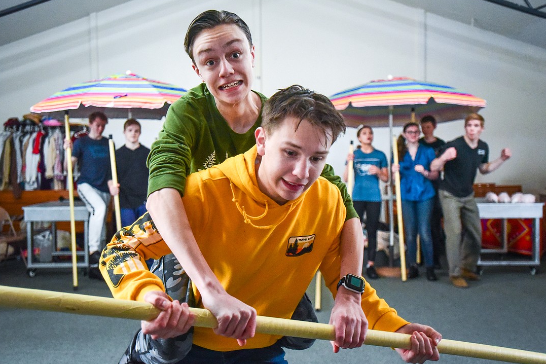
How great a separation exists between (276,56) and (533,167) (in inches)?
170

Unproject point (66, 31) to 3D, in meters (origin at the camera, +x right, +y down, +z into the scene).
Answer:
(-3.23, -2.36, 7.01)

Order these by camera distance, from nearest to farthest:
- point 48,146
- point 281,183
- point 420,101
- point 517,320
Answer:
point 281,183 < point 517,320 < point 420,101 < point 48,146

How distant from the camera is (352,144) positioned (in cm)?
406

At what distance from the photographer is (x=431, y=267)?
13.8 ft

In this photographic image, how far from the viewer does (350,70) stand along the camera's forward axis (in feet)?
23.6

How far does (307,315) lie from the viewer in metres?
1.35

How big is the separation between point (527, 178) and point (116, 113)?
19.7 ft

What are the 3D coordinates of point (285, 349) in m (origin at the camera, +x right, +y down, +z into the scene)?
(0.08, 1.02, 2.75)

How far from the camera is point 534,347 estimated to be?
2.66 m

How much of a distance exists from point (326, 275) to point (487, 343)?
1.87 m

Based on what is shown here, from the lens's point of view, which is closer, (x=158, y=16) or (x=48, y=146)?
(x=48, y=146)

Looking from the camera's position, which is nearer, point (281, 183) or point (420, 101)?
point (281, 183)

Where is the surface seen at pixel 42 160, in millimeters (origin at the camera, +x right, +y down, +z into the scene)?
(-3064, -280, 5934)

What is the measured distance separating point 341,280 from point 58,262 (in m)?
4.18

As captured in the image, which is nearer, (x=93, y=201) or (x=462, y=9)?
(x=93, y=201)

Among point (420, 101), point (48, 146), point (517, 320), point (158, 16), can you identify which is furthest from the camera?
point (158, 16)

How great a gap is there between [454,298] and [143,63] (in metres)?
5.75

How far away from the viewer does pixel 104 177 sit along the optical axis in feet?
13.9

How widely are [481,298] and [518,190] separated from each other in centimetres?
351

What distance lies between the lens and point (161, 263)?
4.15 feet

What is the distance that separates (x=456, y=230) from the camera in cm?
400

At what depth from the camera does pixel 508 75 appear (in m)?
7.00
